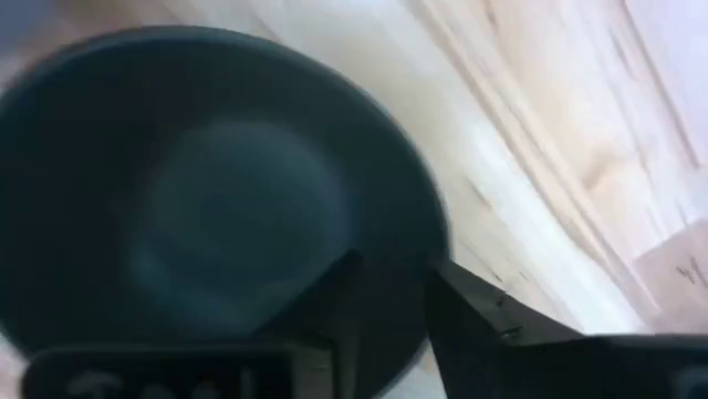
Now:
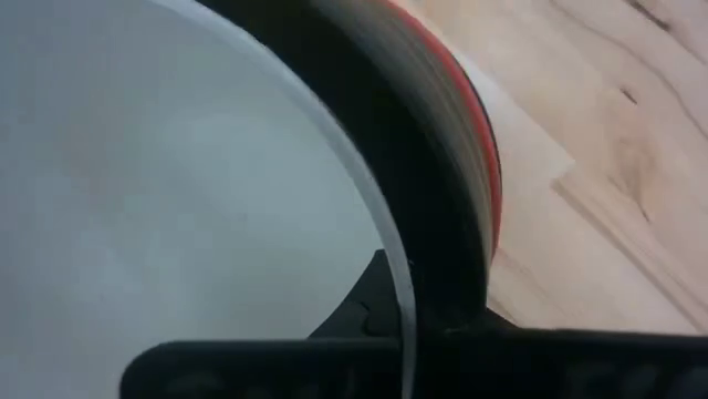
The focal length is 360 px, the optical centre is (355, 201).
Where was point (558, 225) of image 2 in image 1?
[387, 35]
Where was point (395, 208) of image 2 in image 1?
moved
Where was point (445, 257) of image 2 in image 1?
moved
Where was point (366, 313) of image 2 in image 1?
on the gripper
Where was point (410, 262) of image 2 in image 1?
moved
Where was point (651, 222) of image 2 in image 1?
[501, 33]
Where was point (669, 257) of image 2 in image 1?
[515, 85]
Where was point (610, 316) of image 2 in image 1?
[443, 166]
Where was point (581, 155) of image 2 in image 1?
out of view
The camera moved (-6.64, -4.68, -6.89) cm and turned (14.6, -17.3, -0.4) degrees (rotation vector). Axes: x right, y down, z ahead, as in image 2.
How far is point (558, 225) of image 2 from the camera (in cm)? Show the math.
Match in image 1: (387, 35)
Lens distortion: small
With the camera's turn undone = (387, 35) rotated by (-14.6, 17.3, 0.4) degrees = (497, 130)
Parallax in y = 130 − 225 = -95 px
Pixels from centre = 130 − 201 = -71 px
Depth = (focal length × move down − pixels from centre × move ahead) / parallax = (360 × (-4.68) − (-71) × (-6.89)) / (-95) = (-1684.8 − 489.19) / (-95) = -2173.99 / (-95) = 22.9 cm
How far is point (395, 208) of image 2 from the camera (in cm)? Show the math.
Match in image 1: it moved, so can't triangulate
Depth ≈ 7.5 cm
